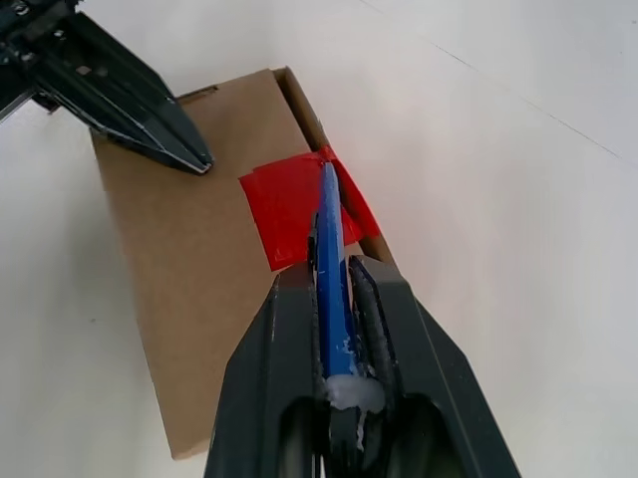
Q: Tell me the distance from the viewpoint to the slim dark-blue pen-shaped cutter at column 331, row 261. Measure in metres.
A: It's roughly 0.081 metres from the lens.
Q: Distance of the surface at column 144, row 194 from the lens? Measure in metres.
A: Somewhere near 0.163 metres.
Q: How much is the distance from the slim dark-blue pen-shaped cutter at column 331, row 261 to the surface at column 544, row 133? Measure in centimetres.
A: Straight line: 24.9 centimetres.
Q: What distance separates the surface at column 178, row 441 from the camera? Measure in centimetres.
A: It's about 13.2 centimetres away.
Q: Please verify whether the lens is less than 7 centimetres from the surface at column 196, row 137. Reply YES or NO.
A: NO
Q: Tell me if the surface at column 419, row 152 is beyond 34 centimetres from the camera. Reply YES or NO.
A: NO
